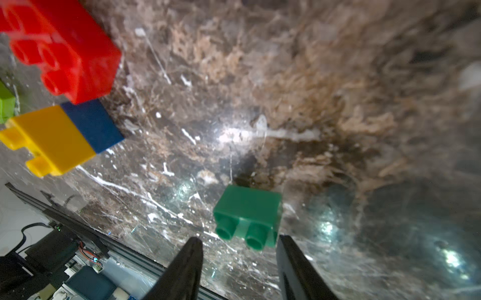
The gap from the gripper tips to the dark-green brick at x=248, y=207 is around 27mm.
